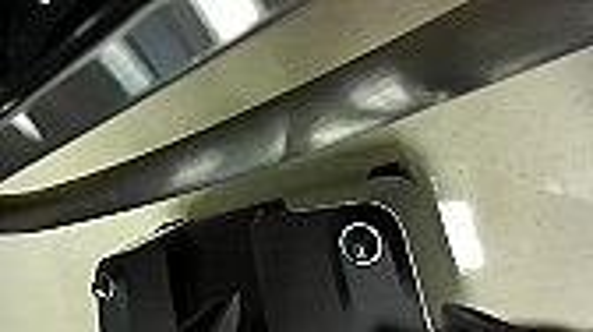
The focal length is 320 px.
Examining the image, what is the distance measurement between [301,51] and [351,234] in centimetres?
48.8

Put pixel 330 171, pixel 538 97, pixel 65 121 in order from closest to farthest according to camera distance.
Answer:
pixel 65 121, pixel 538 97, pixel 330 171

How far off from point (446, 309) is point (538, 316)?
2.109 feet

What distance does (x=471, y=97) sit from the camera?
59.3 cm

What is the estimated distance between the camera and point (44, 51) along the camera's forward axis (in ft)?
0.584

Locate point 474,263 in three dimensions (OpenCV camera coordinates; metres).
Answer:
(0.341, 0.186, 0.607)

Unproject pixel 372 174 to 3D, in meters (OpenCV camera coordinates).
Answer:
(0.140, 0.016, 0.585)

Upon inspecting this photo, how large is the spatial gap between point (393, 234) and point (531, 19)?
0.257m

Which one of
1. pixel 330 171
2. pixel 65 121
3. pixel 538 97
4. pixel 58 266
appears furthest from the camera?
pixel 58 266

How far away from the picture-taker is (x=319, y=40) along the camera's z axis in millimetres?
716

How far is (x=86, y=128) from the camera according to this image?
7.83 inches

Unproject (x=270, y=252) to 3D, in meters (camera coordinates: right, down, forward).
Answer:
(-0.038, 0.129, 0.475)

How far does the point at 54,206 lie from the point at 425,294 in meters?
0.373

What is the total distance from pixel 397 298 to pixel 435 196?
30.6 centimetres

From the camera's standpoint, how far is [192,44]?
14.8cm

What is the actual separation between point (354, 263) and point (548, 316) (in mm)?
431

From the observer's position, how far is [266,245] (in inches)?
18.84

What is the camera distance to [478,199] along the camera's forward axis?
598 millimetres

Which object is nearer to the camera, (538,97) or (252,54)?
(538,97)

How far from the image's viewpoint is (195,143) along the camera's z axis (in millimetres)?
212

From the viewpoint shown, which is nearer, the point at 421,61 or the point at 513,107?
the point at 421,61

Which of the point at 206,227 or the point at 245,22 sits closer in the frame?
the point at 245,22

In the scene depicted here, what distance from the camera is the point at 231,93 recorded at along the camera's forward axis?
82.4 centimetres
